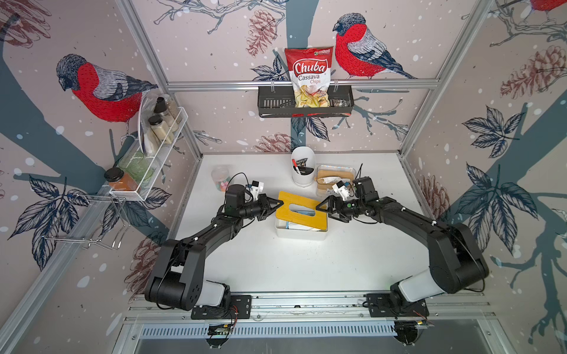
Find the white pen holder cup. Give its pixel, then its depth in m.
(303, 158), 1.051 m
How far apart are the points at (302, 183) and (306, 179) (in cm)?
4.3
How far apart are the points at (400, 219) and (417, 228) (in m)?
0.055
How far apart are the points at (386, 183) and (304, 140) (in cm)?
48.8
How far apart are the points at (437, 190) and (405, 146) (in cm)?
32.3
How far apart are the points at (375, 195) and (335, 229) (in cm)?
28.9
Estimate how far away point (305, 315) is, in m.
0.734
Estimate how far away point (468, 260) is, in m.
0.462
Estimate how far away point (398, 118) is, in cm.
113.4
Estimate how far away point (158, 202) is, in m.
0.922
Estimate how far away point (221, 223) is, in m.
0.639
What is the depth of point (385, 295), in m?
0.763
